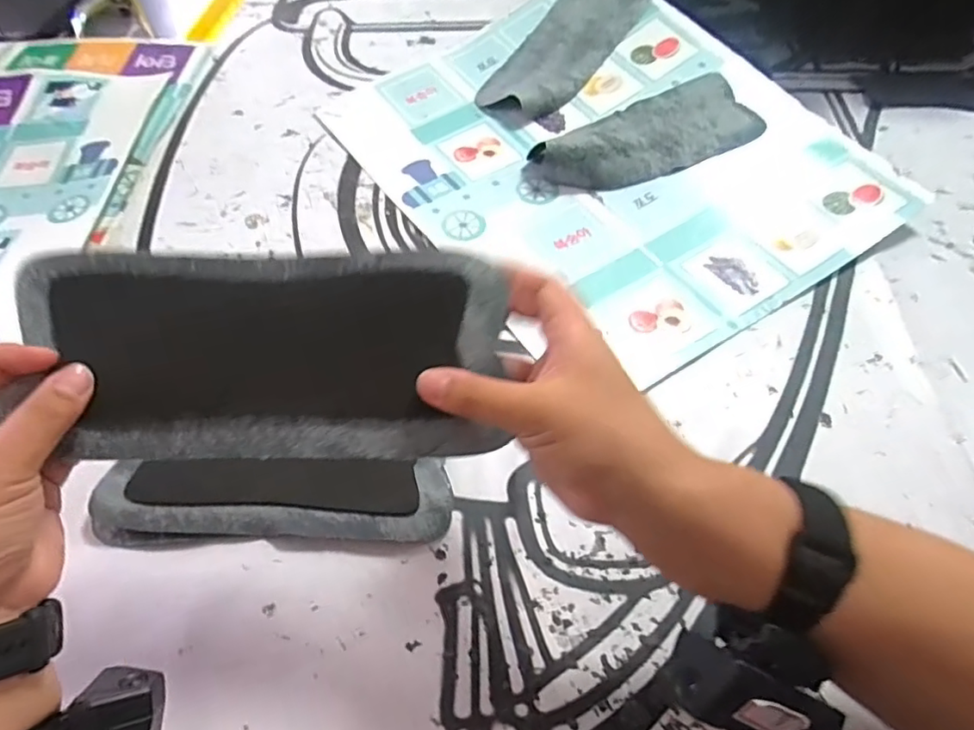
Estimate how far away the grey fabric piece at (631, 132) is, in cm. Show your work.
Edges: (548, 183), (742, 104)
True size ≈ 20.9 cm
Apparent size = sqrt((742 - 548)^2 + (183 - 104)^2) = 209 px
Focal length ≈ 570 px
Distance = focal length * true size / apparent size = 570 * 20.9 / 209 = 57.0 cm
